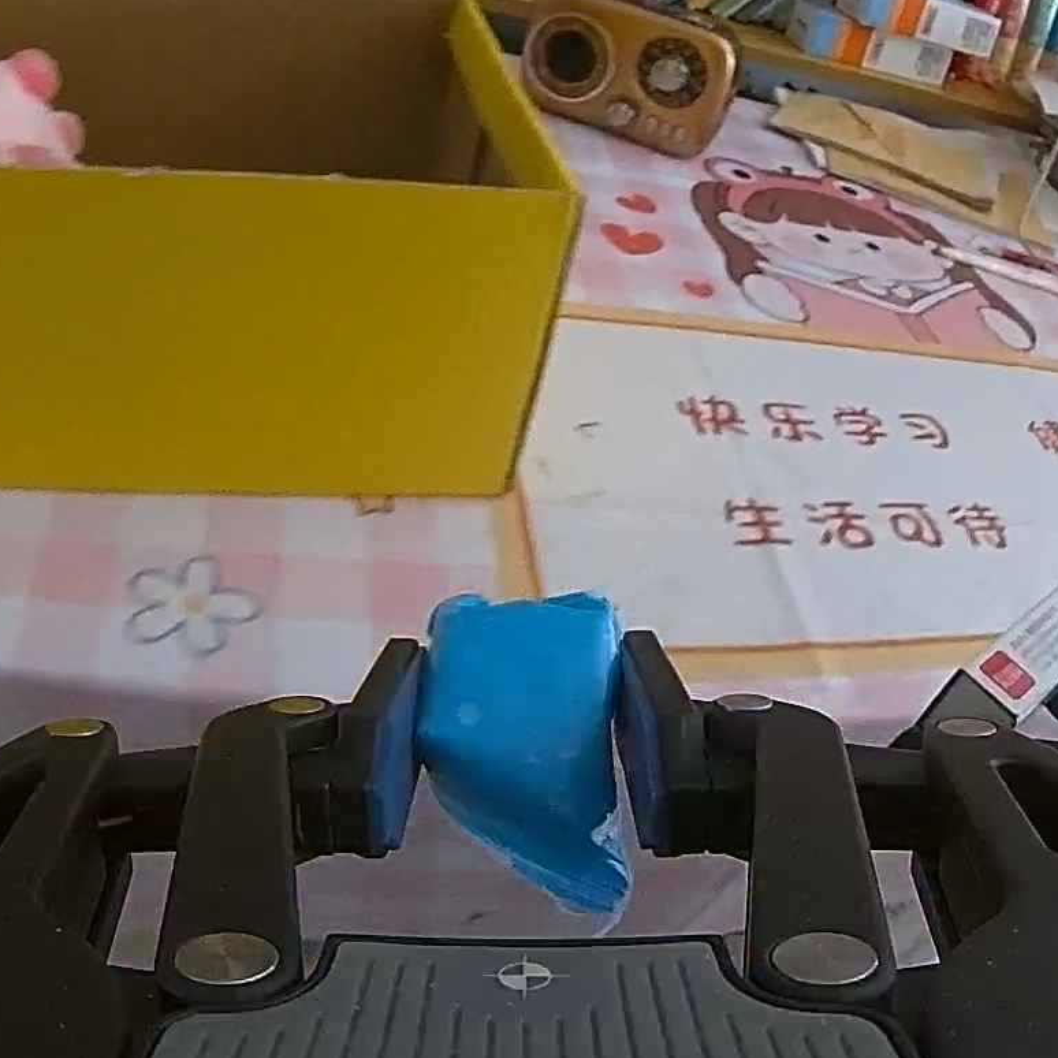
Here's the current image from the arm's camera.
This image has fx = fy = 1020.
the brown retro radio at (636,71) depth value: 62.3 cm.
physical length of the brown retro radio at (636,71): 13.8 cm.
